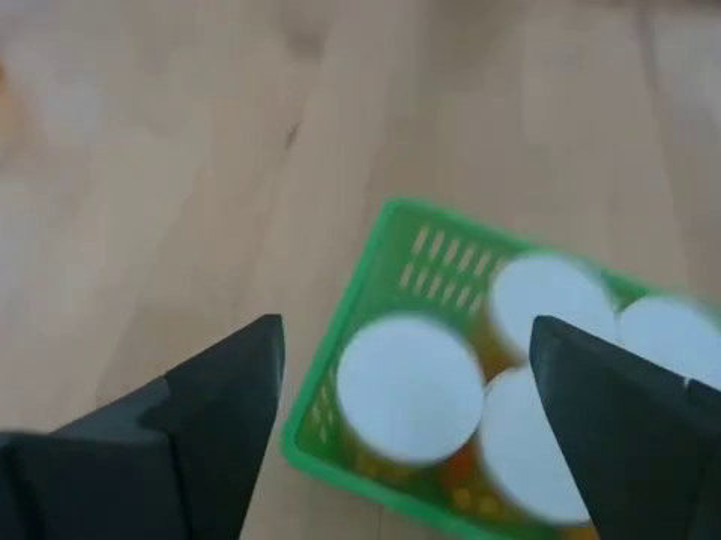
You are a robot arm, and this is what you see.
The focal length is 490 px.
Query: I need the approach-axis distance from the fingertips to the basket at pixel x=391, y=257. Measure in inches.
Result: 3.8
